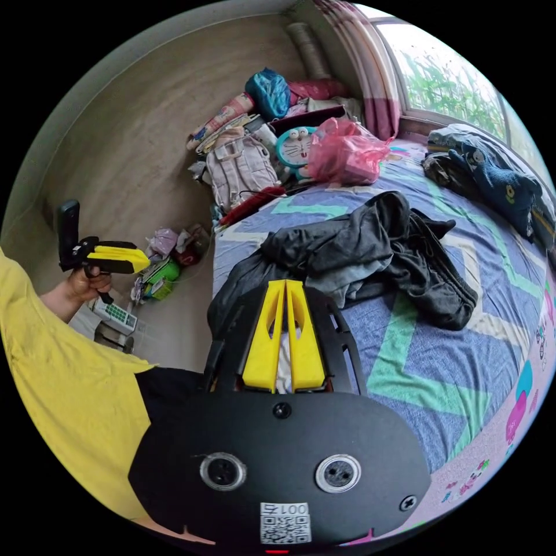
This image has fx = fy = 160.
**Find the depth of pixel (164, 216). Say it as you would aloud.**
One hundred fifty-seven centimetres.

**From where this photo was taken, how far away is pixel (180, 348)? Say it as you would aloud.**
One hundred thirty-one centimetres.

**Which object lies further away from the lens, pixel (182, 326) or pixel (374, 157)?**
Pixel (182, 326).

